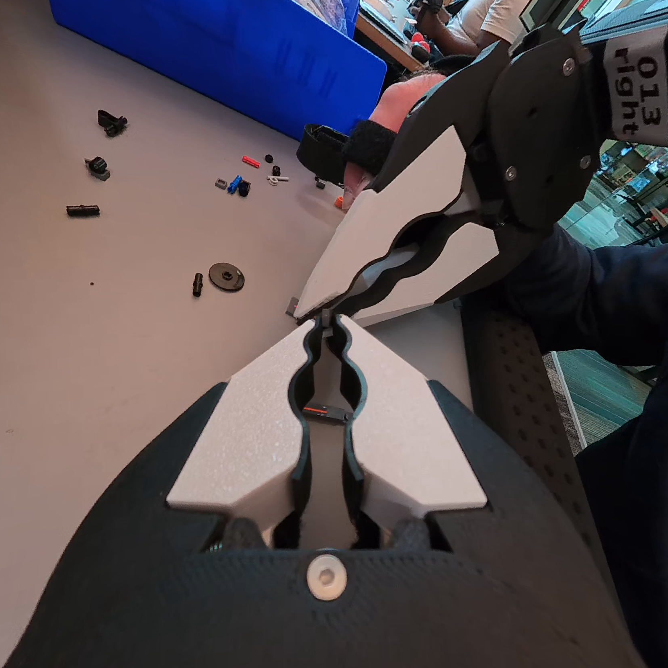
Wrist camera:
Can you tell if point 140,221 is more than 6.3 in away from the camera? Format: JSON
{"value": true}

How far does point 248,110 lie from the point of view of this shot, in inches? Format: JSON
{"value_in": 14}

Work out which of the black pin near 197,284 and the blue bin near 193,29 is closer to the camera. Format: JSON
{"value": "black pin"}

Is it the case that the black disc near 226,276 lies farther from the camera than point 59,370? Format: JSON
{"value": true}

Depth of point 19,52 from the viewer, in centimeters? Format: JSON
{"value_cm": 25}

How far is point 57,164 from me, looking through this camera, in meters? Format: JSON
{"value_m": 0.21}

